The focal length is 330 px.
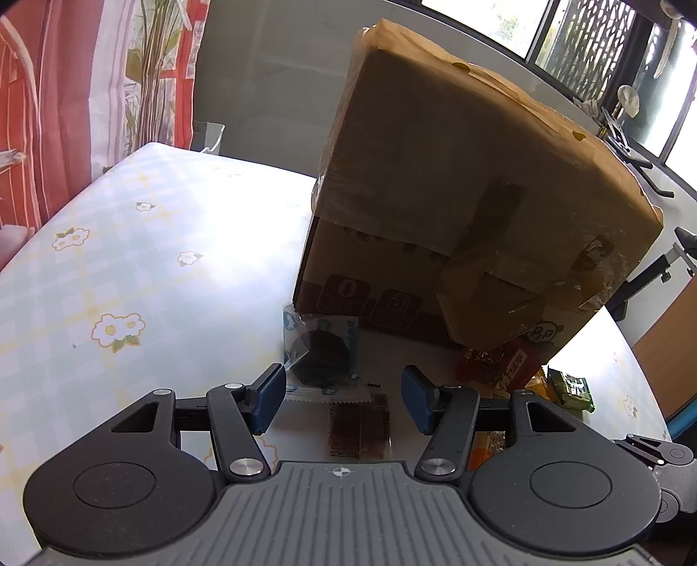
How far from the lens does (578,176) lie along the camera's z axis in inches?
6.43

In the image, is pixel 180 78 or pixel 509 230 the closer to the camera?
pixel 509 230

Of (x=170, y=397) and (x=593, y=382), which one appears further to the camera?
(x=593, y=382)

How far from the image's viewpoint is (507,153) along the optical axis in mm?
164

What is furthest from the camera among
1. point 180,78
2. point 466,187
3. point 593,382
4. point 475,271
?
point 180,78

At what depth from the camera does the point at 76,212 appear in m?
0.28

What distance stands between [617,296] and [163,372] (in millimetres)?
1613

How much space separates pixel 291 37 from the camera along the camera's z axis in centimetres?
100.4

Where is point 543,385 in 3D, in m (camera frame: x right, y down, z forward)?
(0.208, 0.094, 0.281)

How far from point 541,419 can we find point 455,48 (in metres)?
1.56

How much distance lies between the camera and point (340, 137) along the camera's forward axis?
17.2cm

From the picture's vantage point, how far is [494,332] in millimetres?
212

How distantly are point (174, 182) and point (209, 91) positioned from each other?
3.619ft

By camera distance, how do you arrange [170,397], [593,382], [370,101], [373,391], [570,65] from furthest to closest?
1. [570,65]
2. [593,382]
3. [373,391]
4. [370,101]
5. [170,397]

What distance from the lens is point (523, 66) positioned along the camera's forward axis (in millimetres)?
1180

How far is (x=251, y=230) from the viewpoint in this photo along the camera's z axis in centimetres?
33.8

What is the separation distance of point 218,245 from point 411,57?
0.24 m

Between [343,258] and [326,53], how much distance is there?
4.223 ft

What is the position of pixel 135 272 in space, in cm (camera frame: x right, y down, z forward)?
(-18.4, -2.0, 24.9)

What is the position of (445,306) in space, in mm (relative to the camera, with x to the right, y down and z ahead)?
(72, 8, 219)

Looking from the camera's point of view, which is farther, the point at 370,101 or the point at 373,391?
the point at 373,391

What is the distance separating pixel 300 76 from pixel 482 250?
4.300 ft

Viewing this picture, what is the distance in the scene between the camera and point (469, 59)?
3.638 feet
